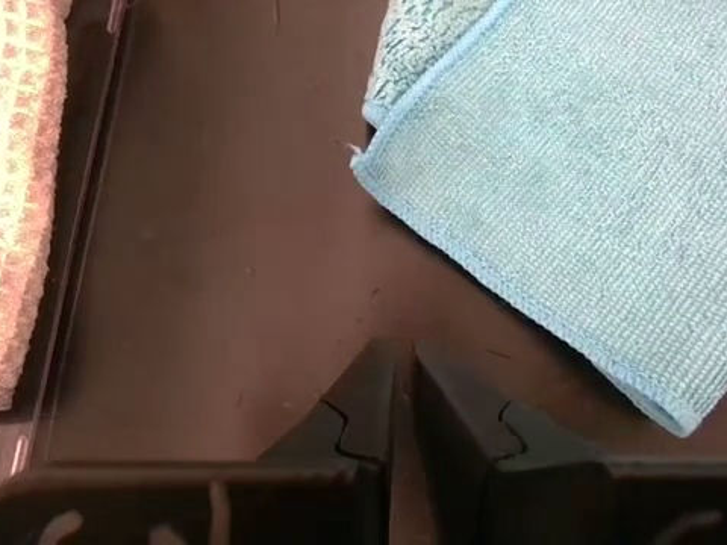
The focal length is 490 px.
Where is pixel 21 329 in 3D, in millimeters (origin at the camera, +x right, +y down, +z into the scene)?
(-109, 18, 154)

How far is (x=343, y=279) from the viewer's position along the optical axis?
16.3cm

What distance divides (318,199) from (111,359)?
0.294ft

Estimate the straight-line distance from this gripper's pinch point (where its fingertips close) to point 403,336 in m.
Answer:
0.047

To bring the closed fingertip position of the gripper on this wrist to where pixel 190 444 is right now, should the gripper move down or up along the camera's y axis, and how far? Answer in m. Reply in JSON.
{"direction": "down", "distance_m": 0.036}

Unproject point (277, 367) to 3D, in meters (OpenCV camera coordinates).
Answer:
(-0.028, 0.031, 0.160)

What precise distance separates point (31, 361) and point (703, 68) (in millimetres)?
236

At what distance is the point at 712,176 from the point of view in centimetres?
14.2

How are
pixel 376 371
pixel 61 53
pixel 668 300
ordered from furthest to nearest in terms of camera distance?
pixel 61 53 → pixel 668 300 → pixel 376 371

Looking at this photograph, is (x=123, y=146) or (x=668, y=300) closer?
(x=668, y=300)

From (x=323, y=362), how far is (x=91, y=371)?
0.080 metres

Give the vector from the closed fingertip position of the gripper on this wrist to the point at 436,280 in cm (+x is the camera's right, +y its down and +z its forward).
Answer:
(1.5, -1.8, 4.9)

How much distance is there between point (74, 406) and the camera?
6.42 inches

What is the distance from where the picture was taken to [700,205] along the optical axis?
0.140 metres

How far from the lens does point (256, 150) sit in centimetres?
17.6

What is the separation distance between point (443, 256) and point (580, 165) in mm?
49

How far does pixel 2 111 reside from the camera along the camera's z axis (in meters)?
0.158

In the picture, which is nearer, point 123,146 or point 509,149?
point 509,149

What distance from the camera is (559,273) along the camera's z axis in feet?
0.462

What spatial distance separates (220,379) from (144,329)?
3.2 cm

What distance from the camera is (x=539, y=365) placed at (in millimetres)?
148

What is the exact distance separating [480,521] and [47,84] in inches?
7.22

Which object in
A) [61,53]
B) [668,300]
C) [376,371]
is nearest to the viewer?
[376,371]

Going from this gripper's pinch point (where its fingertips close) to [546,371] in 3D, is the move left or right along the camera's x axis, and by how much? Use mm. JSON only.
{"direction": "right", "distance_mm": 46}

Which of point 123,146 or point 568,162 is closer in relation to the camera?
point 568,162

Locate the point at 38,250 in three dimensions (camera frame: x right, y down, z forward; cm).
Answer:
(-10.8, -0.7, 16.1)

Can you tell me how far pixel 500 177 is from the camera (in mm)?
150
